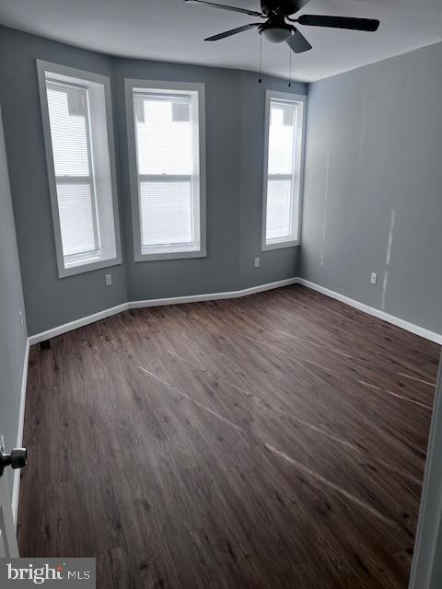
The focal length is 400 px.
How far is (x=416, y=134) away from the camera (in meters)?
3.74

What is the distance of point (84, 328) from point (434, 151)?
3742mm

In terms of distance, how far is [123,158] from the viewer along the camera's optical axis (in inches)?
167

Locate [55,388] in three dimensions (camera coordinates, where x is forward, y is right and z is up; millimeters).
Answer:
(3027, -1241, -709)

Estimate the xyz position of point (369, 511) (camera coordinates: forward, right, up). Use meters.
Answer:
(1.92, 0.71, -1.03)

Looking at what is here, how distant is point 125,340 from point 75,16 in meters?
2.64

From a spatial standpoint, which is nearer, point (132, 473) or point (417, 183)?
point (132, 473)

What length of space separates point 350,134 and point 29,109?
3266 mm

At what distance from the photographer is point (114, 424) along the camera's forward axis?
2.60 metres

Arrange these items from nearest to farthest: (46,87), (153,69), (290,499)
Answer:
(290,499) < (46,87) < (153,69)

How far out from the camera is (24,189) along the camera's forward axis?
11.3ft

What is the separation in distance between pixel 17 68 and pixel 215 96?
2.00m

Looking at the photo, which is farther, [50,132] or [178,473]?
[50,132]

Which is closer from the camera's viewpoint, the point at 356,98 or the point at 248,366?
the point at 248,366

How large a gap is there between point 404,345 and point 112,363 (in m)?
2.65

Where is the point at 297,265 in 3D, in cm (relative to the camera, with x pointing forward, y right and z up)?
(570, 109, 41)

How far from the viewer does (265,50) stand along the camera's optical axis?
3.66m

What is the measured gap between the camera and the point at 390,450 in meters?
2.34

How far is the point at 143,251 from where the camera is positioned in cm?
463

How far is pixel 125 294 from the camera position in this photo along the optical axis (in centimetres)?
468

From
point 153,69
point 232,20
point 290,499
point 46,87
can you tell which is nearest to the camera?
point 290,499

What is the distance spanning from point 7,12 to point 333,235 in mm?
3788

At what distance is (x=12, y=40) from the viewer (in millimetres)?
3184
